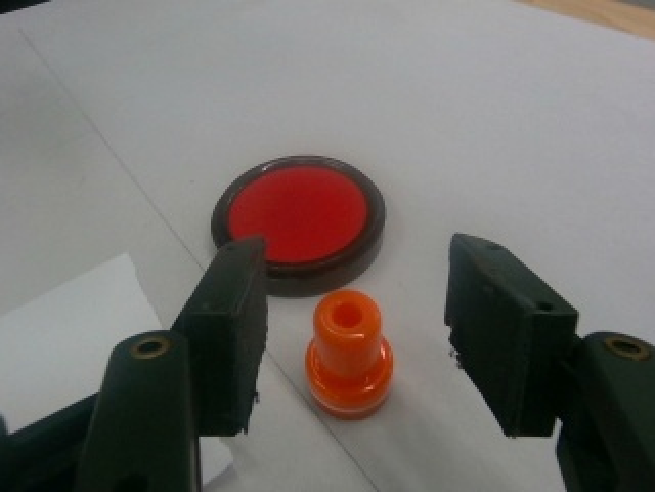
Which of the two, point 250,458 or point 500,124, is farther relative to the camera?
point 500,124

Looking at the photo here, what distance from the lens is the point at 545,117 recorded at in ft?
0.756

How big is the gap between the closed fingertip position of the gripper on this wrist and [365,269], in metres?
0.059

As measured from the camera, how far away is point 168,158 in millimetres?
227

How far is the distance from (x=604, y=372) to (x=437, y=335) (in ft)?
0.295

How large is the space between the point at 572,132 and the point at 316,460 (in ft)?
0.640

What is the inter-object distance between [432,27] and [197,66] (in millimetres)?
164

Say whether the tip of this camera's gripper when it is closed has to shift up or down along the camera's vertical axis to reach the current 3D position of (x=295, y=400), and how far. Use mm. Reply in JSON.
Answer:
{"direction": "down", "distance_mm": 42}

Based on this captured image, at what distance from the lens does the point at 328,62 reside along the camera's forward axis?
285 mm

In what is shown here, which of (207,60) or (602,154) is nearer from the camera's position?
(602,154)

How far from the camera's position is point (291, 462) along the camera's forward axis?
0.416 feet

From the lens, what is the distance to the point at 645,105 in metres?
0.232

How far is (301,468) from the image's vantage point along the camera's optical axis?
0.125 meters

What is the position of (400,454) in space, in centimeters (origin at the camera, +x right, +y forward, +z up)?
(2.1, 12.6, -5.9)

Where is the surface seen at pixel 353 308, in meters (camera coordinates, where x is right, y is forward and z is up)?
(0.007, 0.122, -0.017)

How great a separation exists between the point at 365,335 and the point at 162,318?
84mm

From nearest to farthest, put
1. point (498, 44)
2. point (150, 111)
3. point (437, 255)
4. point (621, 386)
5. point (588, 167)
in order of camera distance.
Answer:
point (621, 386) < point (437, 255) < point (588, 167) < point (150, 111) < point (498, 44)

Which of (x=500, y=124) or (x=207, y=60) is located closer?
(x=500, y=124)

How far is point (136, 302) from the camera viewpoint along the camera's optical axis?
168 millimetres

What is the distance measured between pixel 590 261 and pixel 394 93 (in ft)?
0.464

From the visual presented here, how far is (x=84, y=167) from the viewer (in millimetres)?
227

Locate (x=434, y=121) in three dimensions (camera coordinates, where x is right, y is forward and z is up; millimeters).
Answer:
(56, 234, 65)

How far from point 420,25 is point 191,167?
0.651 ft

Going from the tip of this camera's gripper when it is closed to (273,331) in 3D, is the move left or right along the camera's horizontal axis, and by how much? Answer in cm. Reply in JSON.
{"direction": "left", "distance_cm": 2.6}

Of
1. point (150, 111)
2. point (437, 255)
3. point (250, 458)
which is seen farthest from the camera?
point (150, 111)

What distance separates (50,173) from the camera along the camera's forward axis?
226 mm

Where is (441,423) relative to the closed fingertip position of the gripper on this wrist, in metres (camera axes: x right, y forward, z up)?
(0.027, 0.019, -0.046)
